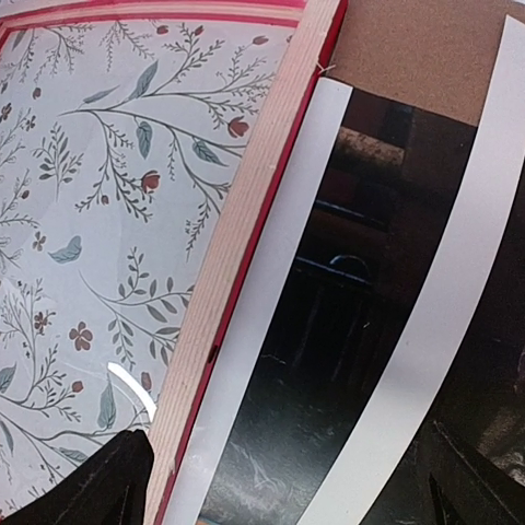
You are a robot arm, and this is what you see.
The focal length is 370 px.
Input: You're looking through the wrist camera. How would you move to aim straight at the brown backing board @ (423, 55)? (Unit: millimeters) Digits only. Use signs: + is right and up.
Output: +71, +112
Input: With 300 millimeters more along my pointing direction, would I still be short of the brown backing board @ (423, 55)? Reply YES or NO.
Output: NO
